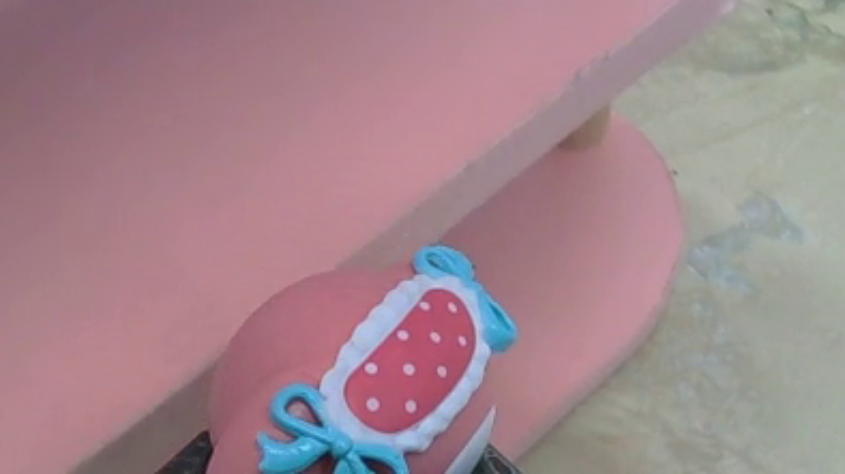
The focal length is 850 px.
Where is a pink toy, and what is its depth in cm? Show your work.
Pixel: (350, 400)
Endpoints: (213, 391), (479, 460)
Size in the image = sqrt((479 - 213)**2 + (460 - 391)**2) = 275 px
Physical size ~ 3.9 cm
Distance from the camera = focal length * physical size / size in the image = 850 * 3.9 / 275 = 12.1 cm
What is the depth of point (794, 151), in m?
0.395
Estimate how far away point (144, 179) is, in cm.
17.1
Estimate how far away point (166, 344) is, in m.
0.150
